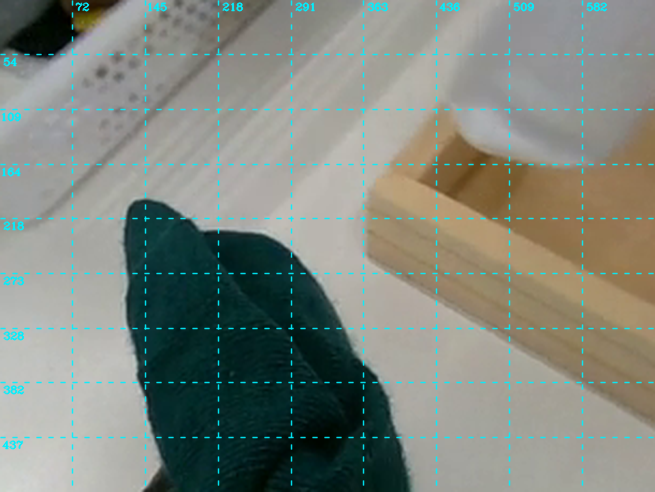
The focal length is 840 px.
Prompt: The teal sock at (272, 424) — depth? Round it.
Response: 9 cm.

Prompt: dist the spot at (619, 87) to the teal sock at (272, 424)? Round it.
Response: 22 cm.

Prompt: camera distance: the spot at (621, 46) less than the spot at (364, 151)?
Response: Yes.

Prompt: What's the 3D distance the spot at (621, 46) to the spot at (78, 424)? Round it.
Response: 25 cm.

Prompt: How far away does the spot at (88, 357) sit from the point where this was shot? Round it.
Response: 37 cm.

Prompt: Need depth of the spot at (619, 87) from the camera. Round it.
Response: 27 cm.

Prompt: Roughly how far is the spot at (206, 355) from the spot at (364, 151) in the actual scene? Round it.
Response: 34 cm.

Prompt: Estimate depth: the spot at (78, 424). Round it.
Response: 35 cm.

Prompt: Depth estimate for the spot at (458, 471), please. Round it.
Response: 34 cm.

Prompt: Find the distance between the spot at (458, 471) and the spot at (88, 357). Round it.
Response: 17 cm.

